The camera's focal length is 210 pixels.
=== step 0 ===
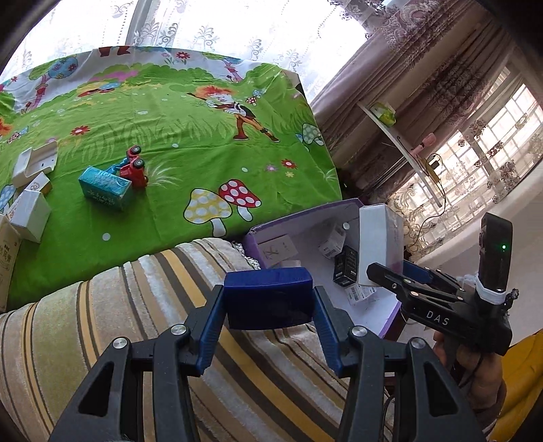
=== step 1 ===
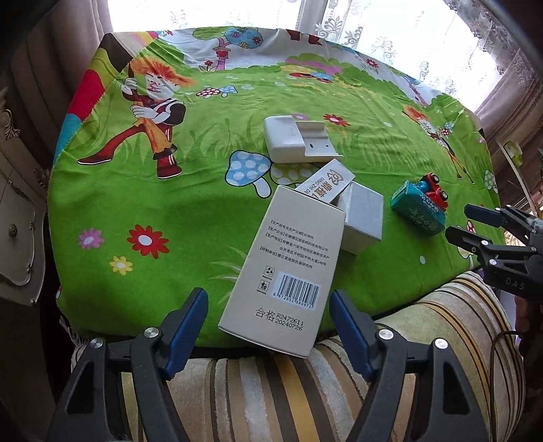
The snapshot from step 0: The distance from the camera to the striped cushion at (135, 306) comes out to 11.7 cm.
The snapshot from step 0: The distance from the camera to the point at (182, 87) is 39.4 cm.
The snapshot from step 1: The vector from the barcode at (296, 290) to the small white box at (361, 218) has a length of 8.0 cm.
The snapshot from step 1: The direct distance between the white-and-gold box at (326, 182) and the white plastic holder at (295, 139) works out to 5.7 cm.
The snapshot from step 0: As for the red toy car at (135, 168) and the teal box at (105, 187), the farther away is the red toy car.
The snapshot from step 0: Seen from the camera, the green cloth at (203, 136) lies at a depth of 32.7 cm.
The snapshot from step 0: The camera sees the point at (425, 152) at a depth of 104.4 cm.
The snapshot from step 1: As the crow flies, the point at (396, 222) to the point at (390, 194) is 3.8 cm.
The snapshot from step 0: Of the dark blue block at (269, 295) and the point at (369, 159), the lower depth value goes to the dark blue block at (269, 295).
